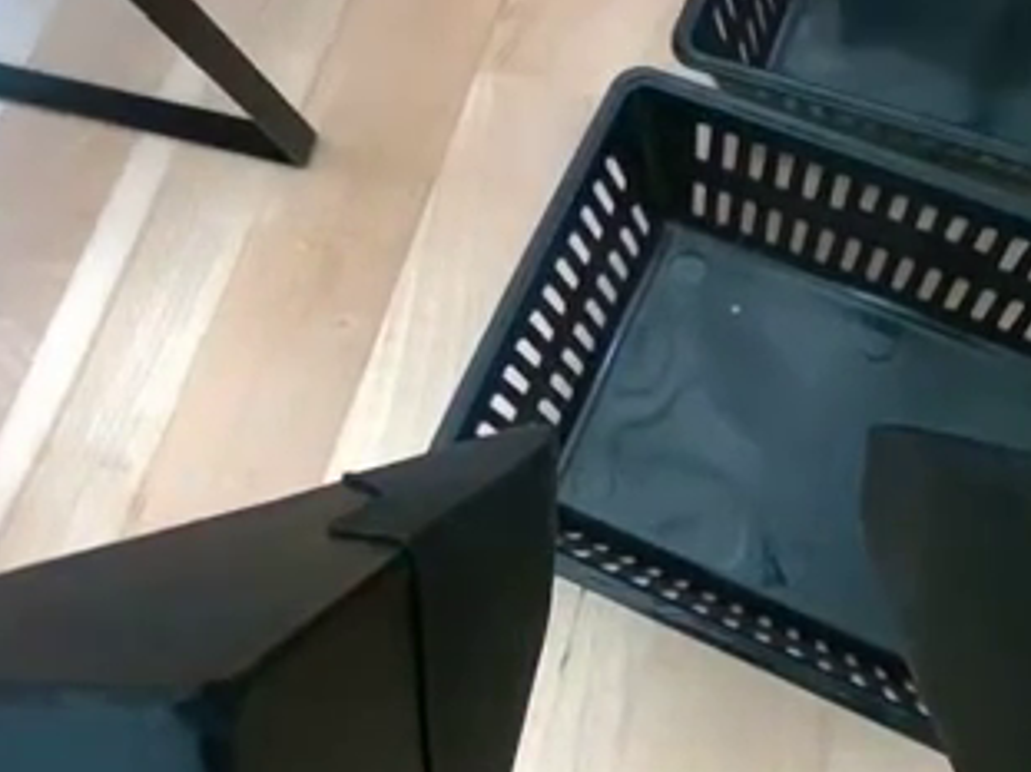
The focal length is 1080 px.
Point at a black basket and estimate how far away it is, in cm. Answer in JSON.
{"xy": [780, 296], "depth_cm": 29.5}
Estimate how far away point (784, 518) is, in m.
0.275
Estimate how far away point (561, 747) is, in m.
0.260
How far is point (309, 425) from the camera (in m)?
0.294
